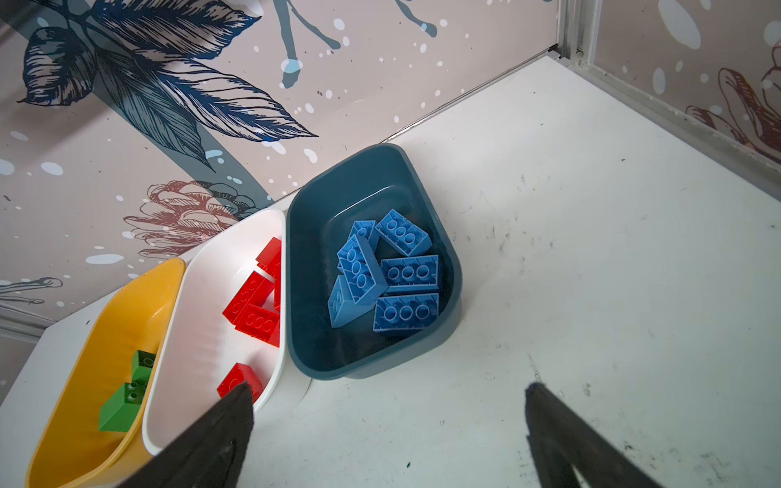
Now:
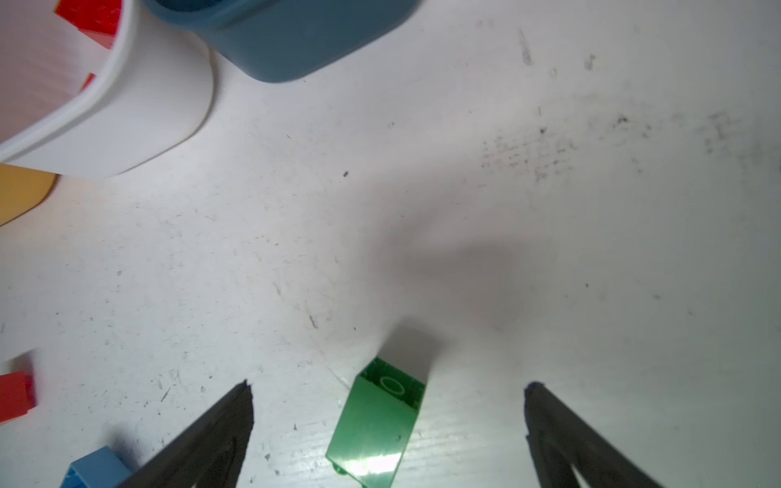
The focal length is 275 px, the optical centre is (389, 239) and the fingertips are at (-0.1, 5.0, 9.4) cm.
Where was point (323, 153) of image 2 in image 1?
[390, 440]
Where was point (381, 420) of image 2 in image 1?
out of view
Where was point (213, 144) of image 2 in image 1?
[306, 418]
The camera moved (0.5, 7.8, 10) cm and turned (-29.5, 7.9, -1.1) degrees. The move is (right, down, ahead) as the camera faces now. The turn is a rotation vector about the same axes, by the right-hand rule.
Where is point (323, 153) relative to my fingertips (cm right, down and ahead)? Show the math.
In image 1: (390, 440)
Lens distortion: small, but non-square pixels can throw off triangulation
Estimated depth ≈ 17.8 cm
Right of the camera ≈ -4.3 cm
Down from the camera ≈ -5.3 cm
From the fingertips = (right, down, depth) − fingertips = (-4.3, -5.3, 17.8) − (-0.1, 5.0, 9.4) = (-4.2, -10.3, 8.4) cm
Between the fingers? no
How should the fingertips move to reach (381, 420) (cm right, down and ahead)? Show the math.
In image 1: out of view, so can't triangulate
Estimated depth ≈ 11.9 cm
Right of the camera ≈ -0.4 cm
Down from the camera ≈ 7.3 cm
From the fingertips = (right, down, depth) − fingertips = (-0.4, 7.3, 11.9) − (-0.1, 5.0, 9.4) = (-0.3, 2.3, 2.5) cm
Between the fingers? no
